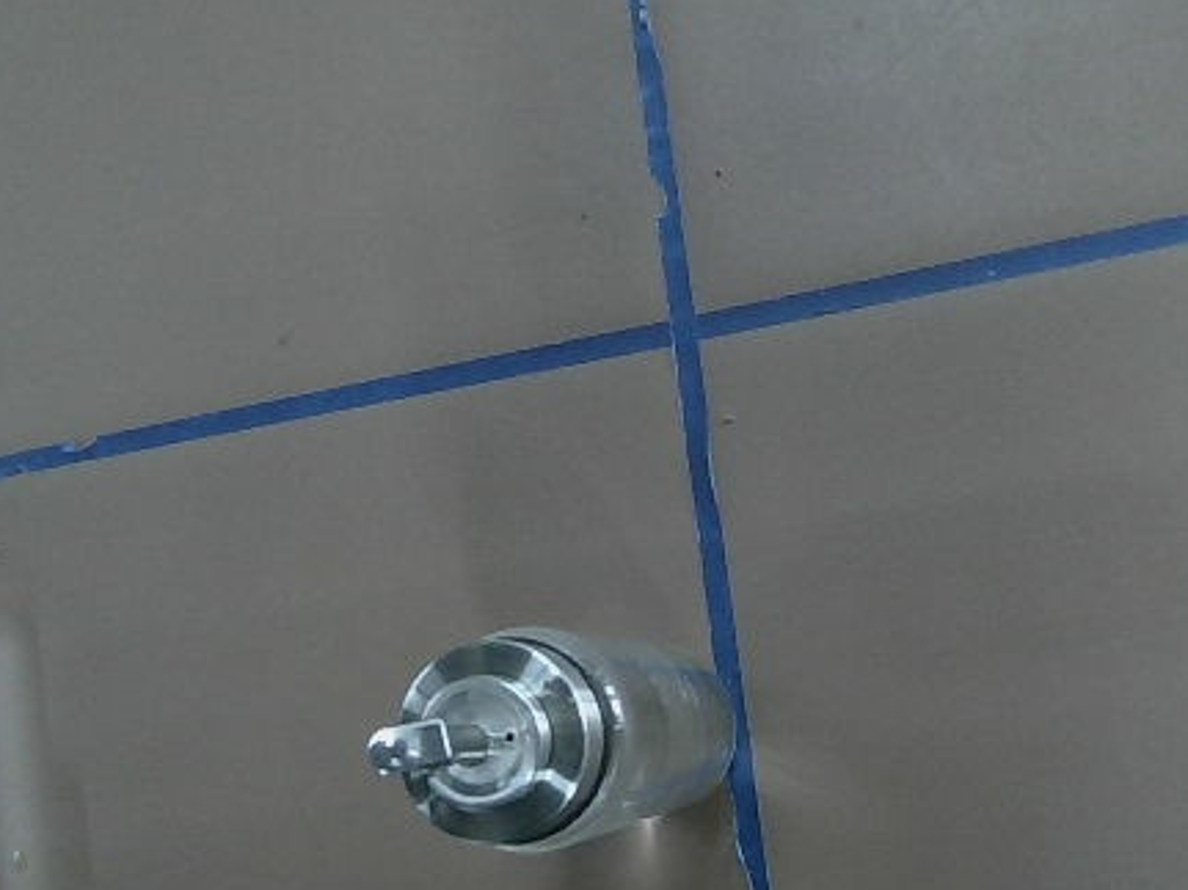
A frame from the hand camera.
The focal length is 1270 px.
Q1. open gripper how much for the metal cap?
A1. 52 mm

